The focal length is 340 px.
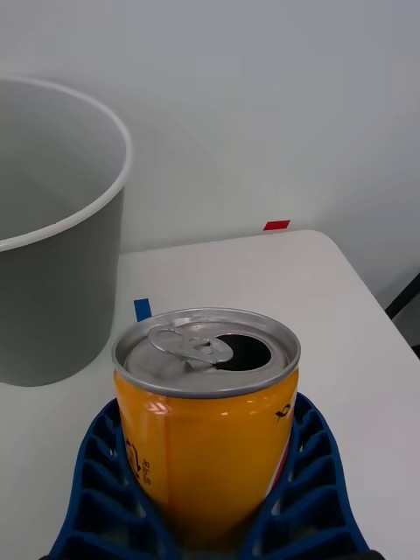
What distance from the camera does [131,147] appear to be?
0.25 m

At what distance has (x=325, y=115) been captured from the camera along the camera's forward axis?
1.360ft

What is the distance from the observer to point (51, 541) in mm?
281

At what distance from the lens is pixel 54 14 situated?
0.852ft

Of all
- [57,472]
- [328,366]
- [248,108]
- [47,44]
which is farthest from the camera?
[328,366]

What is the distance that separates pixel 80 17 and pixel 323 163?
0.34 meters

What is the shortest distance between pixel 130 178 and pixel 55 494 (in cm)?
33.0

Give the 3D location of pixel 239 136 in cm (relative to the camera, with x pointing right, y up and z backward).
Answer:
(3.6, 17.0, -40.4)

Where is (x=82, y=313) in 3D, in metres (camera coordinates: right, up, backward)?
(-0.108, -0.028, -0.294)

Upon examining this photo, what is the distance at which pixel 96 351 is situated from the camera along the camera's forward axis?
378mm

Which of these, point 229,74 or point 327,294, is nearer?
point 229,74

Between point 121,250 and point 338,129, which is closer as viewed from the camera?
point 338,129

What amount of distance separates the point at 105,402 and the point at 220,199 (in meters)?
0.30

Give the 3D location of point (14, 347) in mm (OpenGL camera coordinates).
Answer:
(-159, -55, -278)

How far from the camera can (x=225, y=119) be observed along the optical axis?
0.38 m

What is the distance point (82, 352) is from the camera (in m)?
0.35

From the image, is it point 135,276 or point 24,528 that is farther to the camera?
point 135,276

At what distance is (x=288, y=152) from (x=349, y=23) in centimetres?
14.5

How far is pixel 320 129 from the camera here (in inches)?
16.97

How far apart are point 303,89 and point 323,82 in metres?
0.02

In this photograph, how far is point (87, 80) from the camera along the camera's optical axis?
30.4 cm

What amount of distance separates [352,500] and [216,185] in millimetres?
385

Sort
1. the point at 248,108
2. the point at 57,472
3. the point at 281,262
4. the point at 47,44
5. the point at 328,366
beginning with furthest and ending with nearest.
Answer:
the point at 281,262
the point at 328,366
the point at 248,108
the point at 57,472
the point at 47,44
